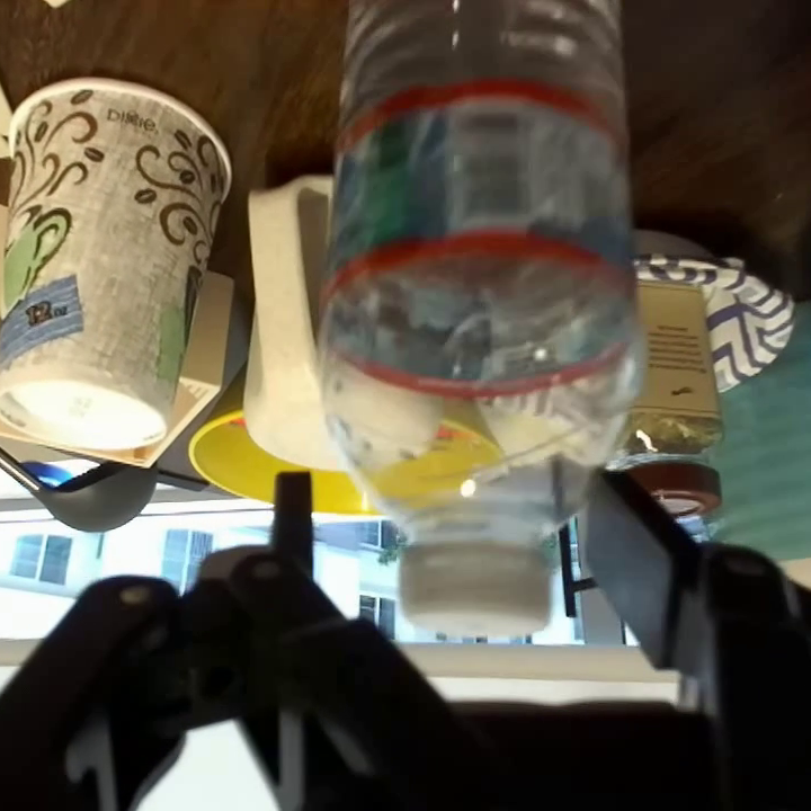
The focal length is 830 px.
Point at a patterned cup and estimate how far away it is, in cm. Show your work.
Position in the image: (117, 153)
Opposite edges: (101, 448), (125, 83)
Size in pixels = sqrt((125 - 101)**2 + (448 - 83)**2) = 366 px
True size ~ 13.3 cm
Depth = focal length * true size / size in pixels = 830 * 13.3 / 366 = 30.2 cm
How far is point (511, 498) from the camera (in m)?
0.155
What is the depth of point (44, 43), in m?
0.290
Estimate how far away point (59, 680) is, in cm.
9.8
